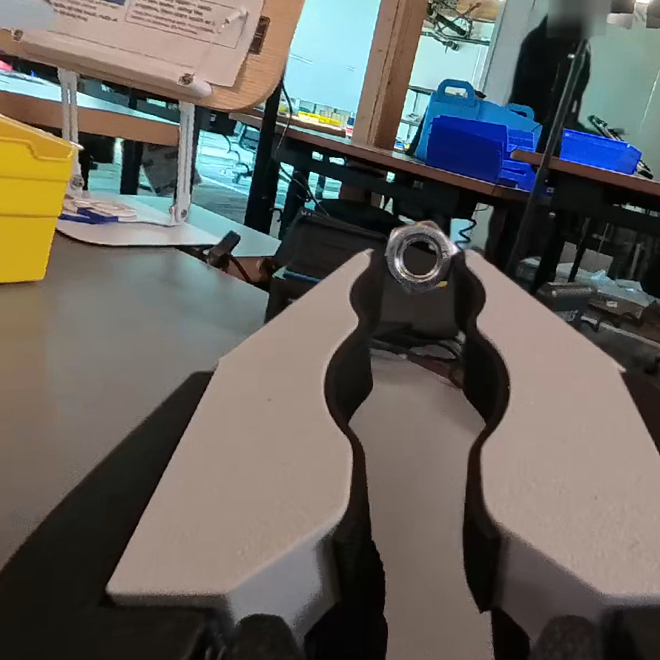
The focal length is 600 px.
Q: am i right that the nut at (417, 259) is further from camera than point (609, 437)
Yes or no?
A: yes
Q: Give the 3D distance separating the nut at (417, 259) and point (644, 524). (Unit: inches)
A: 3.5
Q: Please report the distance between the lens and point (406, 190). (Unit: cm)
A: 194.0
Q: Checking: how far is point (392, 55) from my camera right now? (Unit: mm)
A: 2874
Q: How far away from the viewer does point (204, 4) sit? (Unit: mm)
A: 614
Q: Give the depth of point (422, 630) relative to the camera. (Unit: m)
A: 0.219
